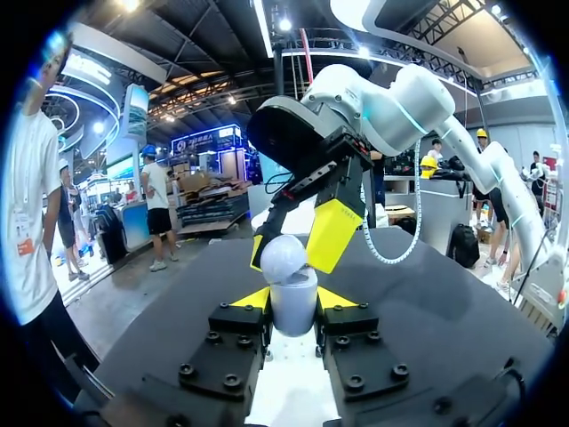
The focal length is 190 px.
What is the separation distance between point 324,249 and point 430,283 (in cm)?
31.2

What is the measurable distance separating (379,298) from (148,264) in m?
2.646

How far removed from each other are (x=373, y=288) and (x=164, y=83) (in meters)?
4.380

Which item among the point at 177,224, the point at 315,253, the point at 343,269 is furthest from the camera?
the point at 177,224

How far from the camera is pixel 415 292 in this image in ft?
0.850

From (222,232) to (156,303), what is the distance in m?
2.716

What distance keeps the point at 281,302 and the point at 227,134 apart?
5717 mm

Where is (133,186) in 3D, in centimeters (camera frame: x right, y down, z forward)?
(-310.3, -61.2, 262.7)

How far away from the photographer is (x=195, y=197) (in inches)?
112.97

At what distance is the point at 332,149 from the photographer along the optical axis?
0.144 metres

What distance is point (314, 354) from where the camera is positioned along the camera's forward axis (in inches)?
6.86

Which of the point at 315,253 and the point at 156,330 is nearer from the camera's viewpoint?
the point at 315,253

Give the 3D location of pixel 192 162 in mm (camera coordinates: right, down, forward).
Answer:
(-2965, -1633, 4784)

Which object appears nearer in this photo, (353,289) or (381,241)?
(353,289)

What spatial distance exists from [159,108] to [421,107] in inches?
273.88

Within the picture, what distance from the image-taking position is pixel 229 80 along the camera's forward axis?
4323mm

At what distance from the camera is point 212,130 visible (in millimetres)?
4788

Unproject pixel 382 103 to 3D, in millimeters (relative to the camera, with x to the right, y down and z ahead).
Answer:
(140, -178, 229)

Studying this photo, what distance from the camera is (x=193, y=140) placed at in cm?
479.8

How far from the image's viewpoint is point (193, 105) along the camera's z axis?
14.953ft

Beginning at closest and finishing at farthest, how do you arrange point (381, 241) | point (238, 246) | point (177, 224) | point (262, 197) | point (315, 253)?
point (315, 253), point (381, 241), point (238, 246), point (262, 197), point (177, 224)

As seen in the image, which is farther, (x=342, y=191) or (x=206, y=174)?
(x=206, y=174)

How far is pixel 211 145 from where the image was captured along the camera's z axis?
16.082ft
